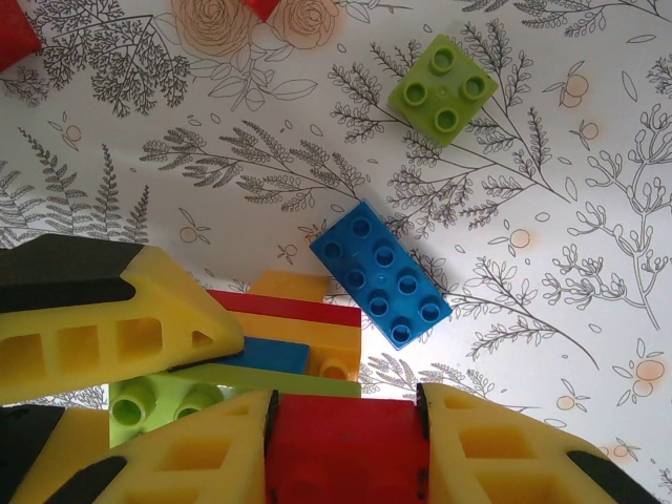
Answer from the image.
How far does the red brick at pixel (347, 462) lie from the point of view of this shot?
roughly 2.9 inches
Find the depth of pixel (387, 187).
roughly 7.5 inches
How far away from the viewer does the blue brick at pixel (380, 275) sit?
roughly 7.1 inches
the depth at pixel (79, 438)?
roughly 5.0 inches
In this image, is the small green brick at pixel (444, 89) over 20 inches away from the camera? (yes/no)
no
Estimate the distance from the camera to pixel (532, 124).
roughly 7.1 inches
What's the camera's distance to pixel (79, 303)?
roughly 3.5 inches
Identify whichever of pixel (331, 420) and pixel (596, 164) lies farther from the camera.
pixel (596, 164)
